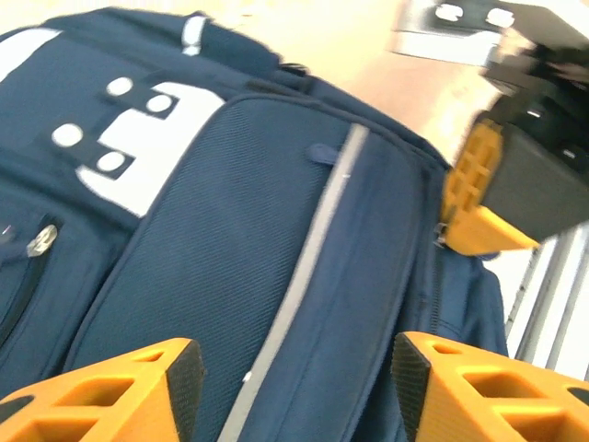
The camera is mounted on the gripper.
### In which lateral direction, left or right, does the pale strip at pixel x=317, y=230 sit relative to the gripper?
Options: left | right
right

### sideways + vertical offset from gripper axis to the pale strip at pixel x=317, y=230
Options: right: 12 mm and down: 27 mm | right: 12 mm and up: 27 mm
right: 12 mm and down: 27 mm

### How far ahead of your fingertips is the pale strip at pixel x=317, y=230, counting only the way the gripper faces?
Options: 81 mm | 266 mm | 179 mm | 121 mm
121 mm

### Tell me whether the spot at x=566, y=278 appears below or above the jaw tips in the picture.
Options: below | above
above

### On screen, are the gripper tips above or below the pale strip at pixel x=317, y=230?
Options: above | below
below

